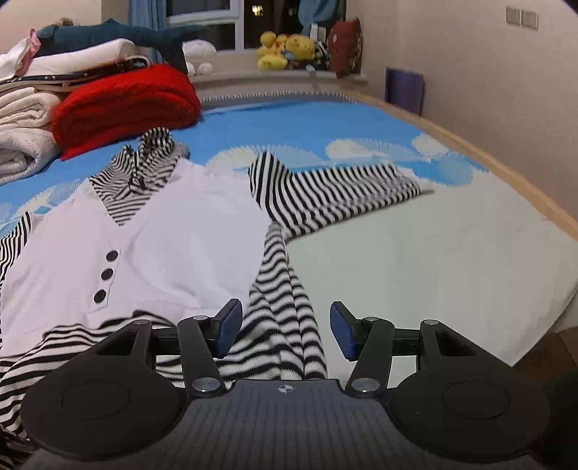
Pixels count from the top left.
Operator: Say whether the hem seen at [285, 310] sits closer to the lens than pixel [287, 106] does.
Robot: yes
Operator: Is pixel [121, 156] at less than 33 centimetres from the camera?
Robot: no
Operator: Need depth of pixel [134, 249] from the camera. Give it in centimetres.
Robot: 35.1
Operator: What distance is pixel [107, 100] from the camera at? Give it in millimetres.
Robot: 656
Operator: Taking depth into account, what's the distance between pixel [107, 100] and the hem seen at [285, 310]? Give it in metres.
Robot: 0.893
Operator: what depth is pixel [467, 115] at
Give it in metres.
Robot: 0.946
